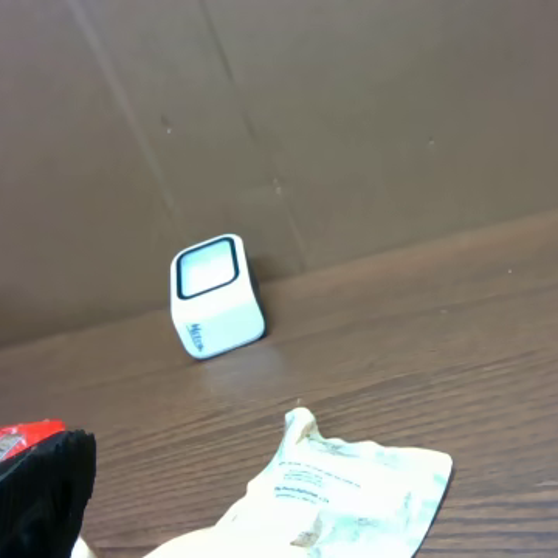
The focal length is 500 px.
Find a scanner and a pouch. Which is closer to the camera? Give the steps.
Scanner: at (216, 295), depth ≈ 52.3 cm
Pouch: at (335, 489), depth ≈ 29.2 cm
Compare the depths: 29.2 < 52.3
Closer: pouch
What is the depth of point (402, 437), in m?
0.350
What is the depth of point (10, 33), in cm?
57.4
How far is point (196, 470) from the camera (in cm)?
39.0
